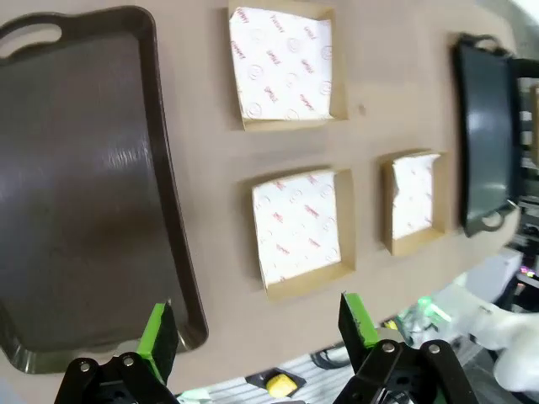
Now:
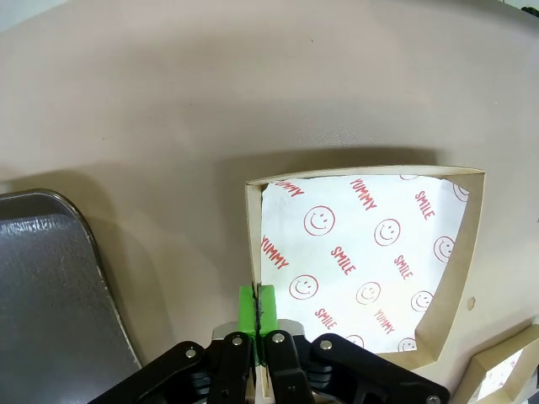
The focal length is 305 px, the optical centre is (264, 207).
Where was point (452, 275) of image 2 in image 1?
[336, 71]
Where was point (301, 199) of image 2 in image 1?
[247, 26]
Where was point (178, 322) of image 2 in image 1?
[181, 99]
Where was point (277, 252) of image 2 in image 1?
[239, 49]
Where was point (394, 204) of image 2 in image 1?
[293, 33]
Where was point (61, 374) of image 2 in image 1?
[77, 172]
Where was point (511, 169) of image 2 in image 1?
[364, 31]
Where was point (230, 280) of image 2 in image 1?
[213, 69]
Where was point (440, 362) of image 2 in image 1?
[356, 161]
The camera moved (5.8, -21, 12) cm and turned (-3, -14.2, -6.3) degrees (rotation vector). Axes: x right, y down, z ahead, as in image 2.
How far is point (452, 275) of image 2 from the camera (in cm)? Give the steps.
Same point in image 1: (336, 71)
Lens distortion: too large to triangulate
Depth ≈ 17.2 cm
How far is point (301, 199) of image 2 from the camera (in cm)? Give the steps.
Same point in image 1: (247, 26)
Lens distortion: too large to triangulate
Depth ≈ 16.0 cm
